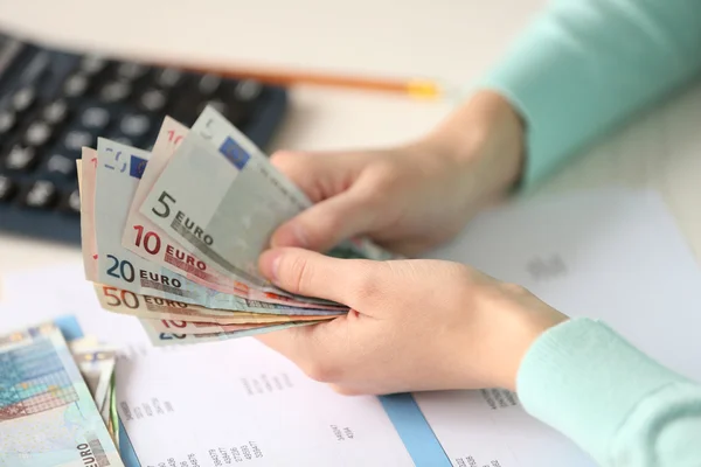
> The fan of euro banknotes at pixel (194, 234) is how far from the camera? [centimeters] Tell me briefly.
The fan of euro banknotes at pixel (194, 234) sits 69.9 centimeters from the camera.
